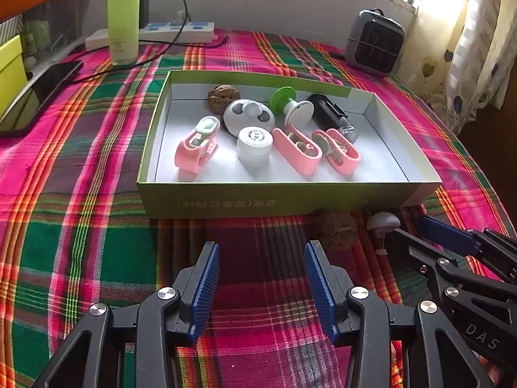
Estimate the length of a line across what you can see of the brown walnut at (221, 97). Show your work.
Physical size ~ 3.0 cm
Opposite edges: (209, 109), (233, 86)
Apparent size = sqrt((233 - 209)**2 + (109 - 86)**2) = 33 px
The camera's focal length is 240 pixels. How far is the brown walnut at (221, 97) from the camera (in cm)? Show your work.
Depth = focal length * physical size / apparent size = 240 * 3.0 / 33 = 21.8 cm
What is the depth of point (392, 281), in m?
0.144
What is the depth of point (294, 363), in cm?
10.3
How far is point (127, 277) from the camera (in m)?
0.116
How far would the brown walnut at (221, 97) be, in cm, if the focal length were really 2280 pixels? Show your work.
Depth = focal length * physical size / apparent size = 2280 * 3.0 / 33 = 207.3 cm
